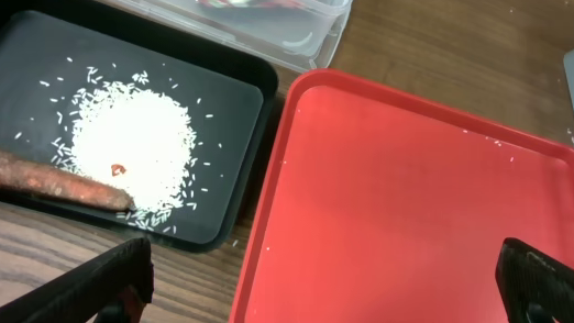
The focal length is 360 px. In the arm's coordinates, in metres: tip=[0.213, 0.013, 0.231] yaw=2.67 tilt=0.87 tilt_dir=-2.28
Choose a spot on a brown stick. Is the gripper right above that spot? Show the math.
Brown stick: at (4, 171)
Spot straight below the gripper: (251, 269)
Gap right in the image: about -0.191 m
Gap up in the image: about 0.065 m
Image right, in the arm's axes = (cos(yaw), sin(yaw)) = (cos(2.67), sin(2.67)) = (-0.891, 0.454)
Image up, in the arm's axes = (-sin(yaw), cos(yaw)) = (-0.454, -0.891)
Move = gap right * image right + gap up * image up = -0.191 * (-0.891, 0.454) + 0.065 * (-0.454, -0.891) = (0.141, -0.145) m
New position = tip + move = (0.213, 0.013) + (0.141, -0.145) = (0.354, -0.132) m
Distance to move = sqrt(0.141^2 + (-0.145)^2) = 0.202 m
Lined up (within 0.02 m)? 0.202 >= 0.02, so no
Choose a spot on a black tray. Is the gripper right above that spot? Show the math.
Black tray: at (42, 25)
Spot straight below the gripper: (251, 269)
Gap right in the image: about -0.216 m
Gap up in the image: about 0.214 m
Image right, in the arm's axes = (cos(yaw), sin(yaw)) = (cos(2.67), sin(2.67)) = (-0.891, 0.454)
Image up, in the arm's axes = (-sin(yaw), cos(yaw)) = (-0.454, -0.891)
Move = gap right * image right + gap up * image up = -0.216 * (-0.891, 0.454) + 0.214 * (-0.454, -0.891) = (0.095, -0.289) m
New position = tip + move = (0.213, 0.013) + (0.095, -0.289) = (0.308, -0.276) m
Distance to move = sqrt(0.095^2 + (-0.289)^2) = 0.304 m
Lined up (within 0.02 m)? 0.304 >= 0.02, so no
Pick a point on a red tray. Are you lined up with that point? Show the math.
Red tray: at (406, 182)
Spot straight below the gripper: (251, 269)
Gap right in the image: about 0.157 m
Gap up in the image: about 0.089 m
Image right, in the arm's axes = (cos(yaw), sin(yaw)) = (cos(2.67), sin(2.67)) = (-0.891, 0.454)
Image up, in the arm's axes = (-sin(yaw), cos(yaw)) = (-0.454, -0.891)
Move = gap right * image right + gap up * image up = 0.157 * (-0.891, 0.454) + 0.089 * (-0.454, -0.891) = (-0.180, -0.008) m
New position = tip + move = (0.213, 0.013) + (-0.180, -0.008) = (0.033, 0.005) m
Distance to move = sqrt((-0.180)^2 + (-0.008)^2) = 0.180 m
Lined up (within 0.02 m)? 0.180 >= 0.02, so no
